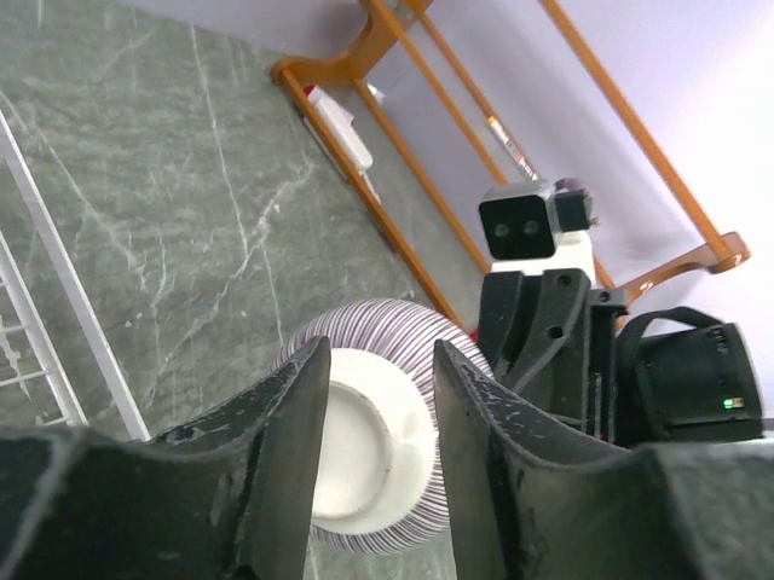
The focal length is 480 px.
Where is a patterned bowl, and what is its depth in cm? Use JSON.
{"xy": [380, 498], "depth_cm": 14.1}
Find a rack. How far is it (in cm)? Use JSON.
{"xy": [721, 253], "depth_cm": 48.5}
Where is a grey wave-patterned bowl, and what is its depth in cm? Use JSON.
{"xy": [399, 331], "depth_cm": 16.6}
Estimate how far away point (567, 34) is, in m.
0.50
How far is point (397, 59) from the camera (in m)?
0.72
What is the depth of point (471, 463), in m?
0.08
